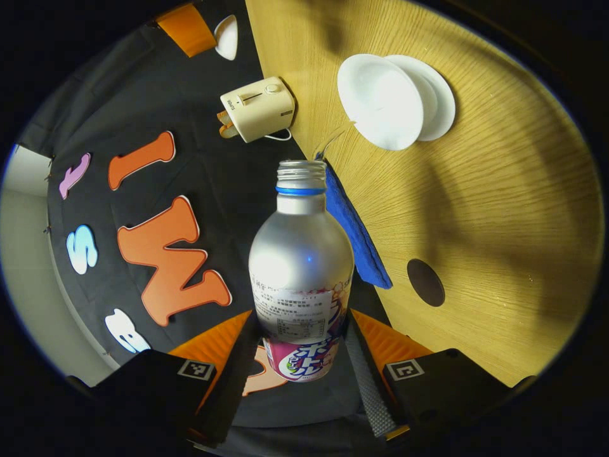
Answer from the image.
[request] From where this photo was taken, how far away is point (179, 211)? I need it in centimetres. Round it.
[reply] Around 49 cm.
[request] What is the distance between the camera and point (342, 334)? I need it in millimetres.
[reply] Around 125 mm.
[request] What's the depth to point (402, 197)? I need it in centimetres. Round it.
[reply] Around 23 cm.
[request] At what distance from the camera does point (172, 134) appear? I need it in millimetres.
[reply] Around 455 mm.
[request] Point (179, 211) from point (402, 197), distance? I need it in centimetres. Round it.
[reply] Around 54 cm.
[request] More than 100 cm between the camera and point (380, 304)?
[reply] No.
